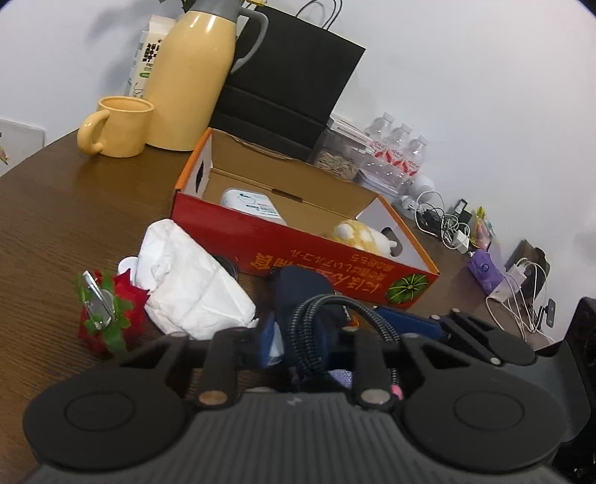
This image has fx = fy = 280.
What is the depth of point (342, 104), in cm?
65.4
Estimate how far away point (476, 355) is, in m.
0.145
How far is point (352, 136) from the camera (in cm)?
55.0
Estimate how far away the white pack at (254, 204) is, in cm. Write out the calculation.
Real size ≈ 6.9 cm
Opposite edges: (222, 194), (277, 211)
Size in the image = √((277 − 222)² + (211 − 194)²) = 58 px
Depth = focal length × real size ÷ size in the image = 280 × 6.9 ÷ 58 = 33.3 cm
